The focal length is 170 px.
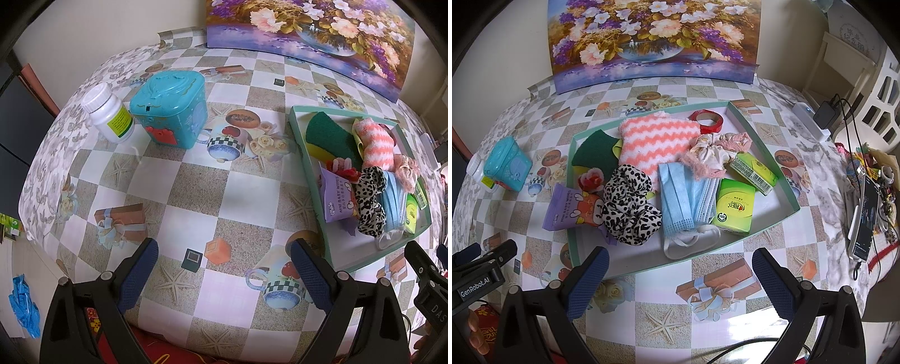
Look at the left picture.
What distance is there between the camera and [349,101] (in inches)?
10.02

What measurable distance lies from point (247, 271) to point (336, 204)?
0.12 meters

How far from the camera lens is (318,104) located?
25.1 cm

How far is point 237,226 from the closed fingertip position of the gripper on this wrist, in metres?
0.06

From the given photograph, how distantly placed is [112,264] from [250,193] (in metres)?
0.21

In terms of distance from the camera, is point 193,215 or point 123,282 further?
point 193,215

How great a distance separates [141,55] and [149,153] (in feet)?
1.42

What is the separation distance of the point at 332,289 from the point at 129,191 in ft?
0.80

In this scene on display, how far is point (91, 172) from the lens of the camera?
0.763 feet

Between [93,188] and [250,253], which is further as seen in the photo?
[93,188]

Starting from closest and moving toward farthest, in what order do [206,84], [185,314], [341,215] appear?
[341,215], [185,314], [206,84]

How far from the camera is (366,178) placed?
6.29 inches

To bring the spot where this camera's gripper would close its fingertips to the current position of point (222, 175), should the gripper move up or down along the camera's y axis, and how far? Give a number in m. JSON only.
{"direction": "up", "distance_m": 0.055}

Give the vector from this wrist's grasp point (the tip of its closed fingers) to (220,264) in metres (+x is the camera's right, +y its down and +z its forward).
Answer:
(-0.003, 0.045, 0.049)

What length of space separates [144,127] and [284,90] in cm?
25.0

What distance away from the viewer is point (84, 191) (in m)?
0.22

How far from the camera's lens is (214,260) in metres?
0.18

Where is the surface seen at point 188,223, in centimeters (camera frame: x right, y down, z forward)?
(-4.1, 3.7, 19.6)

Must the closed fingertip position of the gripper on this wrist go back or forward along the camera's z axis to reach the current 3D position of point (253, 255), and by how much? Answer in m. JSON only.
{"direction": "forward", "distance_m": 0.050}

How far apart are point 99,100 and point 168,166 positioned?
0.14 m

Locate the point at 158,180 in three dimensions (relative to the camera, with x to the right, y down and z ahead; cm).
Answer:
(-8.6, -1.6, 21.8)

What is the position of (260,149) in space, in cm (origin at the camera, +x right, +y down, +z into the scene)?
(5.1, -5.8, 22.3)

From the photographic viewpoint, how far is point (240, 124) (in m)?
0.24

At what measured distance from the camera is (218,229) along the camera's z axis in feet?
0.63

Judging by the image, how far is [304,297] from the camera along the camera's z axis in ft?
0.52

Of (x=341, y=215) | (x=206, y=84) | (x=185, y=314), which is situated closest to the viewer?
(x=341, y=215)
